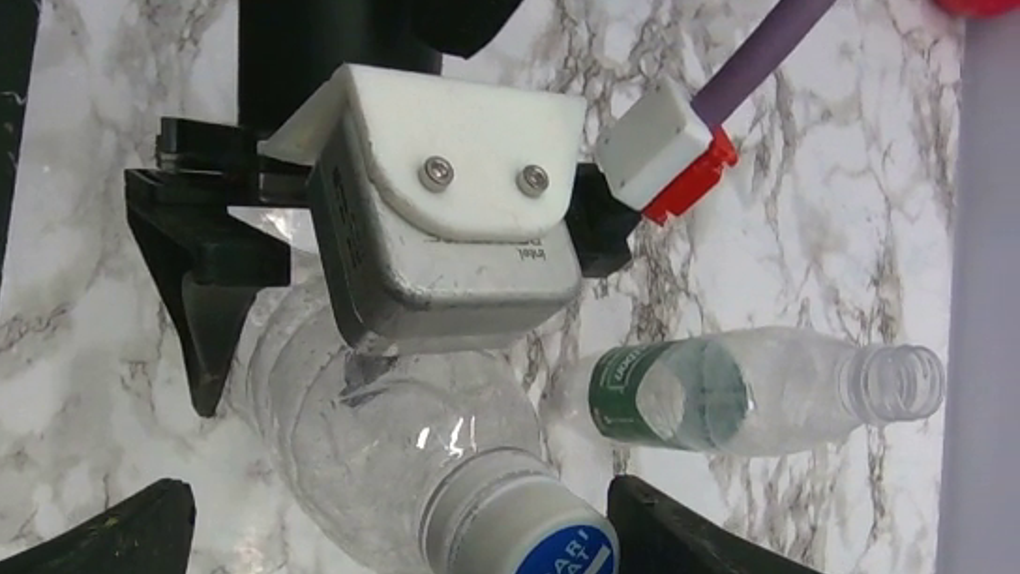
<question>For a two-finger grasp, how wide is the plain bottle at (760, 392)? Round it.</question>
<answer>6 cm</answer>
